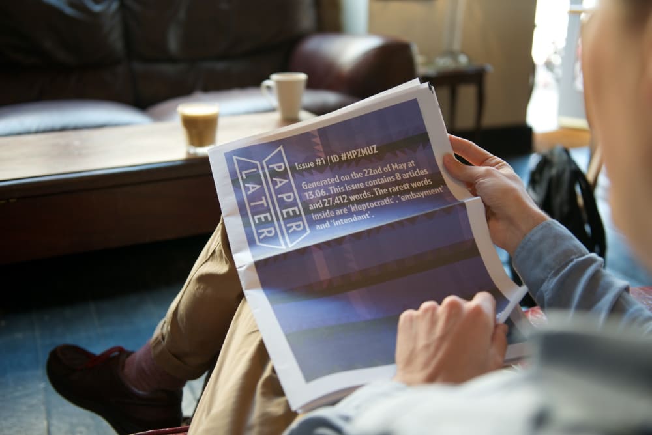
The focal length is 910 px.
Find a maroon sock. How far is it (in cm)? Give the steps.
Position in the image: (148, 372)
Edges: (126, 359), (179, 389)
Span in the image = √((179 - 126)² + (389 - 359)²) = 61 px
Actual span ≈ 10.3 cm
Distance from the camera = focal length · actual span / span in the image = 910 · 10.3 / 61 = 153.7 cm
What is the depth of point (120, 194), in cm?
194.2
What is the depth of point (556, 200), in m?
2.118
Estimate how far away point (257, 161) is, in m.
1.361
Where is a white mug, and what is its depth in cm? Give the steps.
Position in the image: (285, 92)
Edges: (281, 72), (291, 119)
Span in the image = √((291 - 281)² + (119 - 72)²) = 48 px
Actual span ≈ 12.3 cm
Distance from the camera = focal length · actual span / span in the image = 910 · 12.3 / 48 = 233.2 cm
